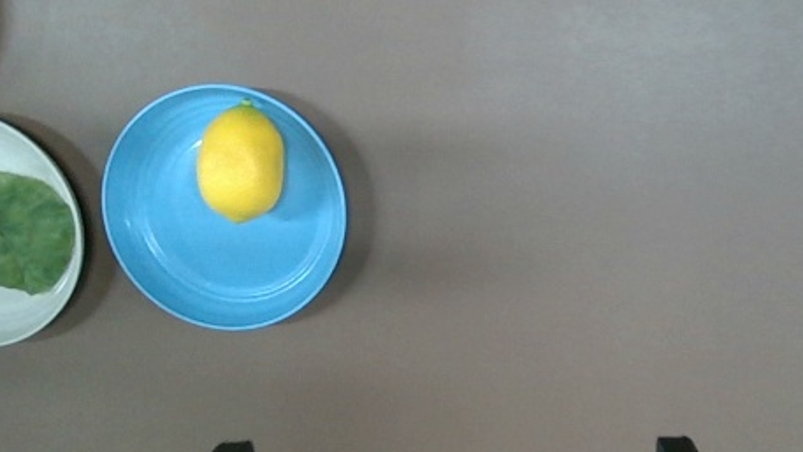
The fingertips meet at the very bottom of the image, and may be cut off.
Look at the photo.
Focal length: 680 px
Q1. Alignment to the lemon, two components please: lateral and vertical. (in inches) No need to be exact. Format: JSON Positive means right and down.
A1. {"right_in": -7, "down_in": -2}

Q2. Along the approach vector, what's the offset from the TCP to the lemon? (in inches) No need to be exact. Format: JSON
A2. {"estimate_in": 13}

